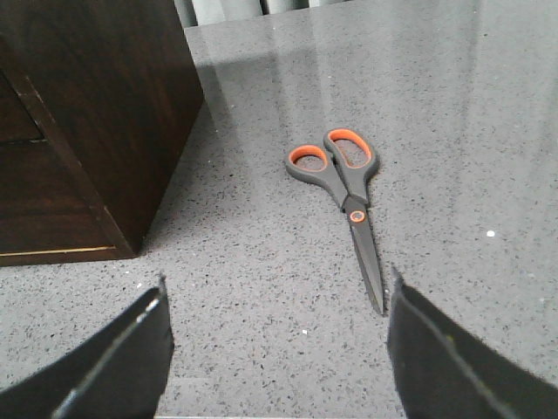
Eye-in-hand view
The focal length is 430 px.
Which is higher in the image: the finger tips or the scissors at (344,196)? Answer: The scissors at (344,196)
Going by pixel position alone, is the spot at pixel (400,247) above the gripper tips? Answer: Yes
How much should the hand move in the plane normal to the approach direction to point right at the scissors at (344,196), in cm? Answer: Right 5.2 centimeters, then down 4.6 centimeters
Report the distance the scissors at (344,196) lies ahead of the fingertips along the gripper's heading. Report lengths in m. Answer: Approx. 0.220 meters
